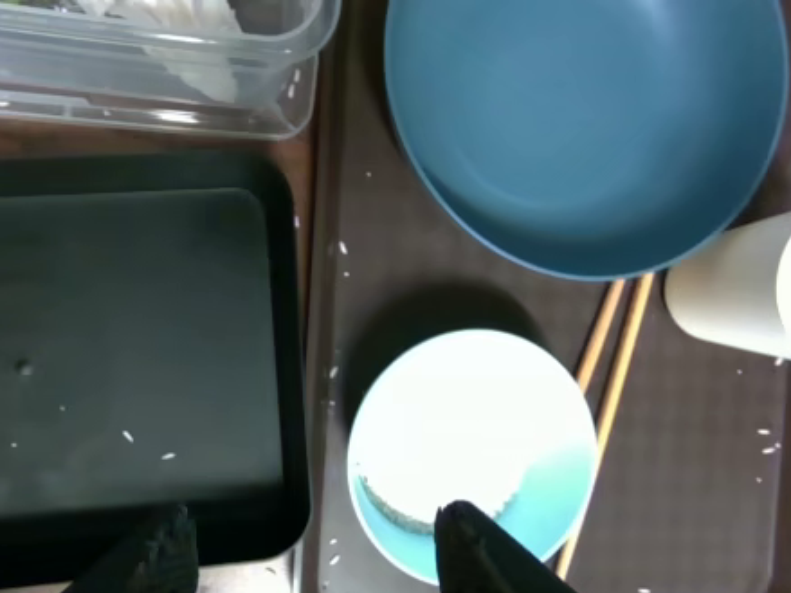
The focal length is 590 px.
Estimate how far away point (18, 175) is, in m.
0.27
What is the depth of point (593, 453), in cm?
27.4
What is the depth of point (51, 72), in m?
0.27
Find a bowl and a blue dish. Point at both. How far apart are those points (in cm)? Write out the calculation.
Bowl: at (476, 381), depth ~ 29.9 cm
Blue dish: at (588, 110), depth ~ 31.8 cm
Gap in the image plane ~ 16.1 cm
Depth gap = 31.8 - 29.9 = 1.9 cm
Total distance = sqrt(gap in the image plane**2 + depth gap**2) = sqrt(16.1**2 + 1.9**2) = 16.2 cm
